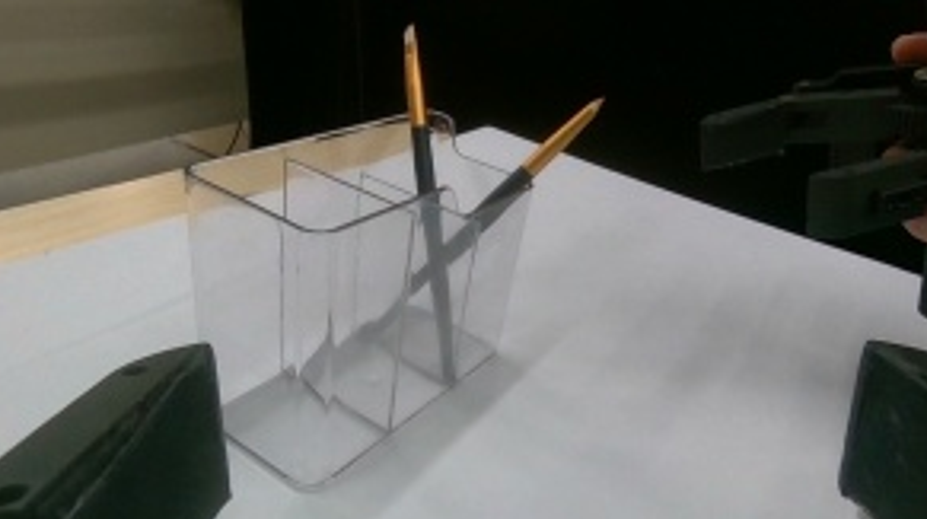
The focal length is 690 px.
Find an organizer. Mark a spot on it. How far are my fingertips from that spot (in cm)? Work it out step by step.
Where the fingertips would meet: pixel (524, 374), depth ~ 11.4 cm
Organizer: pixel (355, 269), depth ~ 20.5 cm
Ahead = object depth - fingertip depth = 20.5 - 11.4 = 9.1 cm
Right of the fingertips ~ -4.2 cm
Down from the fingertips ~ -2.5 cm
Distance = sqrt(ahead**2 + right**2 + down**2) = sqrt(9.1**2 + (-4.2)**2 + (-2.5)**2) = 10.3 cm
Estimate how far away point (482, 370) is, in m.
0.318
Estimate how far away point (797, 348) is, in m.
0.376
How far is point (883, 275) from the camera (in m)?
0.479
